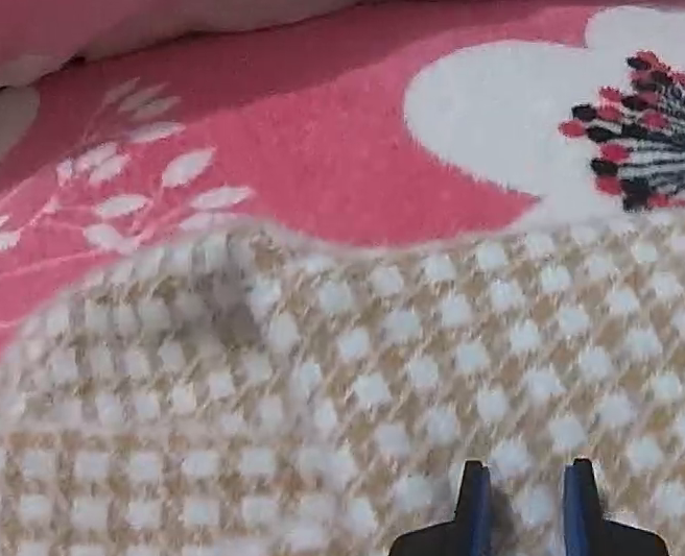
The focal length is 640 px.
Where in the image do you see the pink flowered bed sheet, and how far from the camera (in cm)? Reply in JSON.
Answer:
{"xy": [272, 122], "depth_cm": 24.7}

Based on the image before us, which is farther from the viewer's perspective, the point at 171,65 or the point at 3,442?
the point at 171,65

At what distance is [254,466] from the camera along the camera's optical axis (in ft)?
0.432

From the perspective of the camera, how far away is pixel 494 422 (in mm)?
119

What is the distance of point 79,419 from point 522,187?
0.508ft

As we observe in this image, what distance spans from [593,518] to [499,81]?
0.647ft

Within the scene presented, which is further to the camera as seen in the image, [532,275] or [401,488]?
[532,275]

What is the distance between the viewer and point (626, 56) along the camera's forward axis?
0.252 meters

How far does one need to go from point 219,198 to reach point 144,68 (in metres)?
0.107

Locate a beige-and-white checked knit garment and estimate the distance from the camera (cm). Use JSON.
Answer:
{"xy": [627, 372], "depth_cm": 12.0}

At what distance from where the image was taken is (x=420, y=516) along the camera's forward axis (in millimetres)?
112

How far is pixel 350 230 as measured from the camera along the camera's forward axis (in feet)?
0.682

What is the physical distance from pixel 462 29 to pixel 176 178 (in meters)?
0.142

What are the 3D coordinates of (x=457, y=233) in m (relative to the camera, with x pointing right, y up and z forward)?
(0.036, 0.014, 0.202)

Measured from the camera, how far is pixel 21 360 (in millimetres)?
156

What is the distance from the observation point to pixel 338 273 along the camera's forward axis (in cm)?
14.1

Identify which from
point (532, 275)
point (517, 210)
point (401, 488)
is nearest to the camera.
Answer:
point (401, 488)

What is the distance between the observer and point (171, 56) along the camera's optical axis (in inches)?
11.37

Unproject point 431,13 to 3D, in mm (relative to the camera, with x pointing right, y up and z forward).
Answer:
(36, 126, 287)
